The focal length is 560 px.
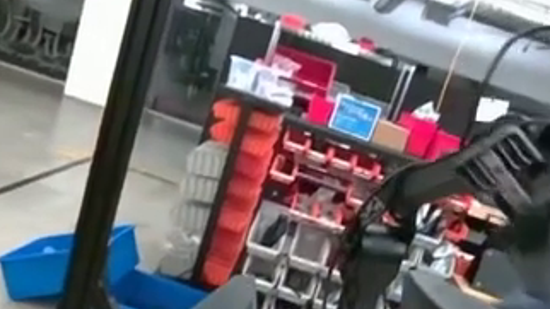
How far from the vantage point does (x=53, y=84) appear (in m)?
5.735

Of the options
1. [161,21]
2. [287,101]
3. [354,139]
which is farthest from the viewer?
[287,101]

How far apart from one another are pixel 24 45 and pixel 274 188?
409.6 centimetres

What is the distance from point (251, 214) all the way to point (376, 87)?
7.863 ft

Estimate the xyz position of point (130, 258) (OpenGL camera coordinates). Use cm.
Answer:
(-75.7, -54.8, -284.3)

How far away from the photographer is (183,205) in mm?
3196

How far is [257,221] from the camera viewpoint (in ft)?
8.686

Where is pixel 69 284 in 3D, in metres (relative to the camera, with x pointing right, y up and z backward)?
(-0.269, -0.170, -0.704)

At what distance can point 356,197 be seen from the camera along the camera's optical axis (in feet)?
8.356

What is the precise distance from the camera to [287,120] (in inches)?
100.02

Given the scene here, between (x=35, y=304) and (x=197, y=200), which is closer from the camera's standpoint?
(x=35, y=304)

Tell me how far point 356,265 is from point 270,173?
75.52 inches

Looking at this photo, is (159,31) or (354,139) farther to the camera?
(354,139)

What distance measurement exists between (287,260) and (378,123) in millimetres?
728

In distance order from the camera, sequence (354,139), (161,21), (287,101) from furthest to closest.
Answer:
(287,101) → (354,139) → (161,21)

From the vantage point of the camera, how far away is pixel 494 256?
7.962 feet

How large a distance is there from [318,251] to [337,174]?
362mm

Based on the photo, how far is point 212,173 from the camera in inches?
120.29

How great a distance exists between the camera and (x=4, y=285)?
108.49 inches

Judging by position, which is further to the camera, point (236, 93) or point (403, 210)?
point (236, 93)

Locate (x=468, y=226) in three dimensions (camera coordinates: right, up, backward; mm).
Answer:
(897, -334, -2524)

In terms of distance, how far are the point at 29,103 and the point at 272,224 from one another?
4.134m

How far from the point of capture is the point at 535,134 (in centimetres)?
47.6
